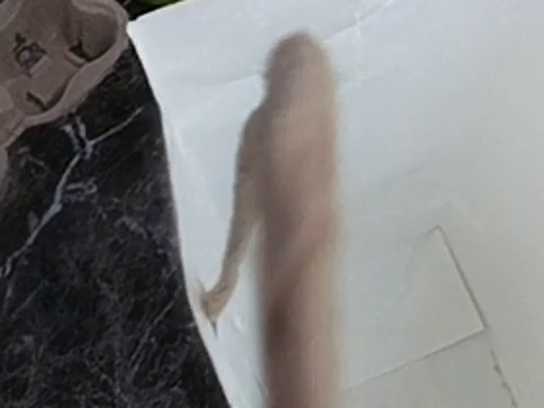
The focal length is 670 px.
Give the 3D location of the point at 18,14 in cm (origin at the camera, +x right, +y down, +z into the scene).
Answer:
(-17.3, -12.8, 42.1)

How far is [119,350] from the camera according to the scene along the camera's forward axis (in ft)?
1.235

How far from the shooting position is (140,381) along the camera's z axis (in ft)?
1.212

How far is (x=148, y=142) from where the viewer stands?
1.396 ft

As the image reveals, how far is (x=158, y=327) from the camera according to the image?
381mm

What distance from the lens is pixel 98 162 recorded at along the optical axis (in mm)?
421

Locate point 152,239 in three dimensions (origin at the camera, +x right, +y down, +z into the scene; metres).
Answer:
(-0.073, 0.021, 0.402)

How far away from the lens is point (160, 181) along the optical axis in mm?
416

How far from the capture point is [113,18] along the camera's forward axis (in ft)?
1.346

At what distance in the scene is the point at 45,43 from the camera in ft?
1.476

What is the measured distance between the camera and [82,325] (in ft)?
1.254
